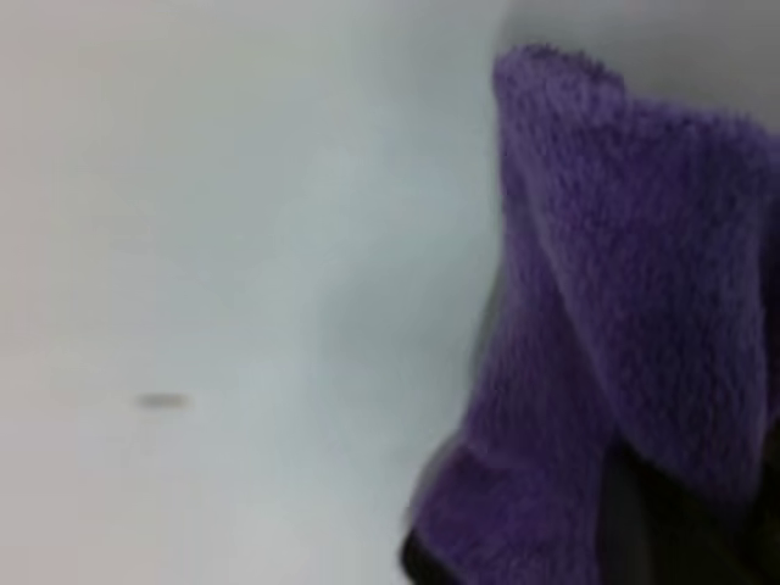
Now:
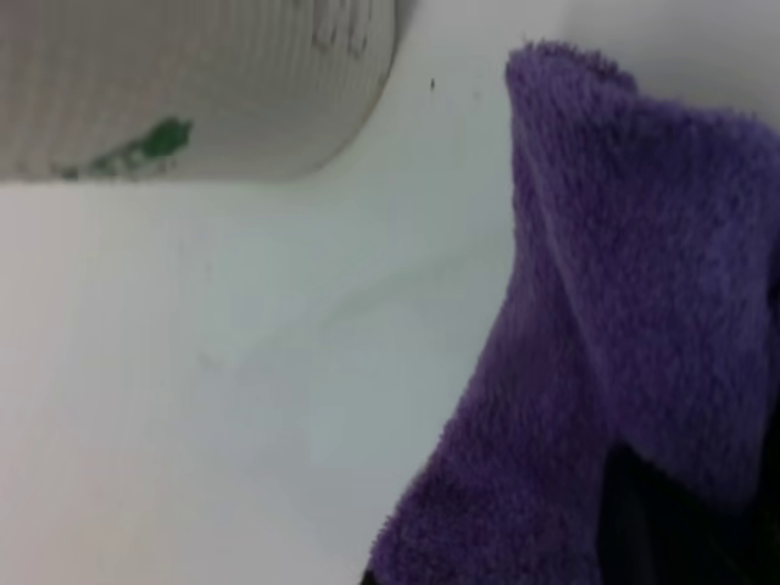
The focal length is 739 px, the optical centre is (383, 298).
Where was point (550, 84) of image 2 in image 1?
moved
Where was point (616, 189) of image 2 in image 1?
moved
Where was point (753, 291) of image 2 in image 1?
moved
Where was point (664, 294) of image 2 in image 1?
moved
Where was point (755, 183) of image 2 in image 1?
moved
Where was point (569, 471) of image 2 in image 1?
moved
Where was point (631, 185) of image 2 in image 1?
moved
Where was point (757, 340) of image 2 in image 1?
moved
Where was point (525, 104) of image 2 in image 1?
moved
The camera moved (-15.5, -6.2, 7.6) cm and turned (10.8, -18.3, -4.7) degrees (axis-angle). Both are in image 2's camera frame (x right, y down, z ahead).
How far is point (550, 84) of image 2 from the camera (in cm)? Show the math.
In image 1: it moved, so can't triangulate
Depth by eye ≈ 10.3 cm
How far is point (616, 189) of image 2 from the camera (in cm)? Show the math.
In image 1: it moved, so can't triangulate
Depth by eye ≈ 10.1 cm
